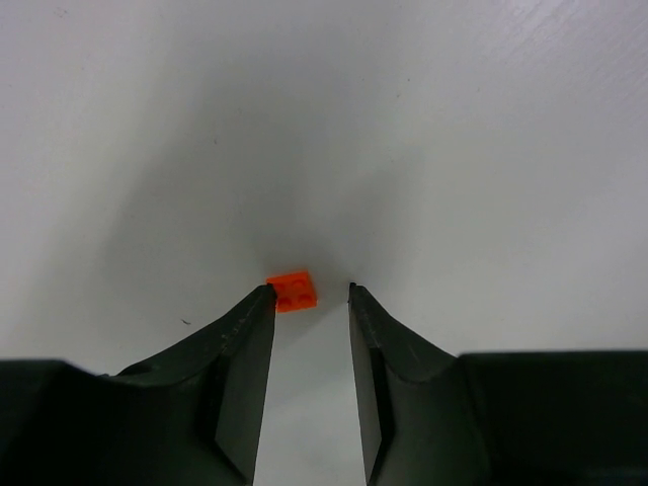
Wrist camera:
Query: How far sideways must you move the gripper to be aligned with the orange-red lego (metres)? Reply in plain English.
Result: The left/right gap between the gripper fingers and the orange-red lego measures 0.005 metres to the left.
Query: Compute the depth of the orange-red lego in camera coordinates. Report lengths in metres. Reply in plain English.
Result: The picture puts the orange-red lego at a depth of 0.148 metres.
